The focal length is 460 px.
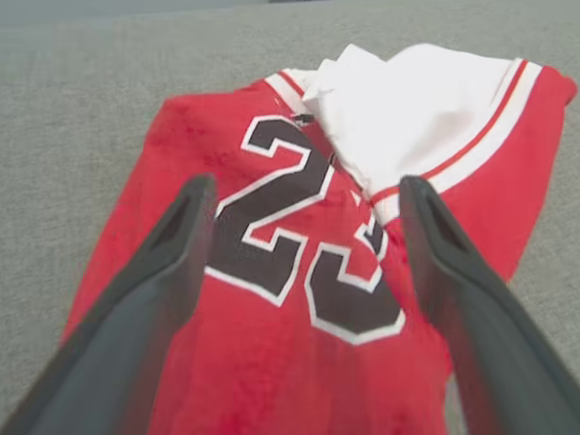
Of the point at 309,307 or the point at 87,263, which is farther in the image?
the point at 87,263

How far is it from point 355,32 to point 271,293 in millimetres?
241

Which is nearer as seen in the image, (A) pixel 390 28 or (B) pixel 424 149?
(B) pixel 424 149

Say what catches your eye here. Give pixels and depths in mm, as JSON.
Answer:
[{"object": "jersey", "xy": [294, 369], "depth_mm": 159}]

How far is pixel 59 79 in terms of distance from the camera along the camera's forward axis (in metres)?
0.270

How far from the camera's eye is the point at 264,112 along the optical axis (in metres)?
0.199

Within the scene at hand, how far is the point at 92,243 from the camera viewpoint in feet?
0.718

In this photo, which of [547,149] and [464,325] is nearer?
[464,325]

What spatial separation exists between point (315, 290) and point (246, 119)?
0.078 meters

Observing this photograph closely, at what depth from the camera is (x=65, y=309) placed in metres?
0.203

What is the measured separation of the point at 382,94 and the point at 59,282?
0.561ft

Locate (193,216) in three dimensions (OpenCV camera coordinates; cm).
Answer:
(-1.9, 0.0, 9.3)

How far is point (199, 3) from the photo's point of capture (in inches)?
24.17

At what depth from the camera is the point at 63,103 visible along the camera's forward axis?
260 mm

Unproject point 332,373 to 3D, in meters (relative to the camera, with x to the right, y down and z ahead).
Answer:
(0.014, 0.049, 0.154)

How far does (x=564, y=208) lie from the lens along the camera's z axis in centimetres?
26.8

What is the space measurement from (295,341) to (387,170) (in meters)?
0.080

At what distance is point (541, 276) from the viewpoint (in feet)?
0.798
